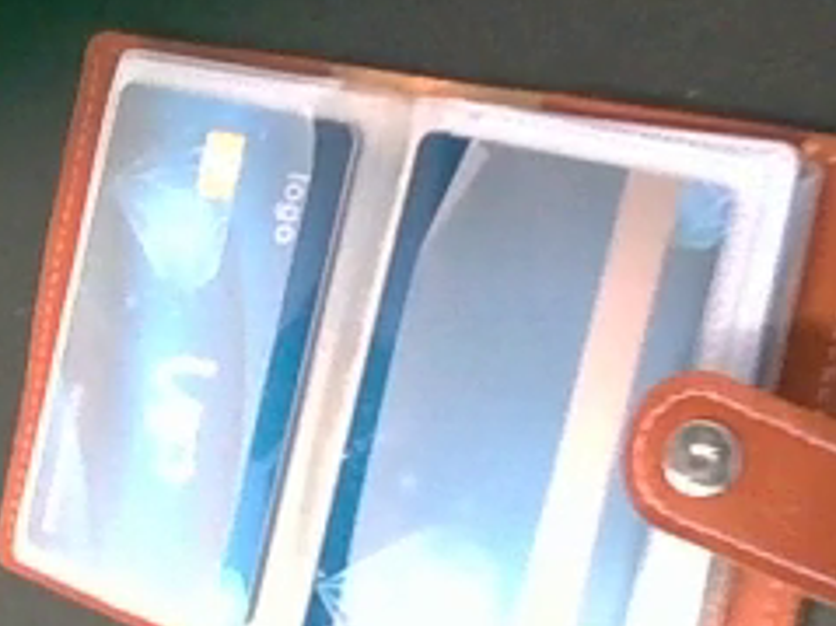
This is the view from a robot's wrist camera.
Give me the longest visible dimension of the blue card @ (215, 208). No need to be exact.
9 centimeters
Determine whether the card holder @ (806, 473) or the blue card @ (215, 208) is closer to the camera.
The card holder
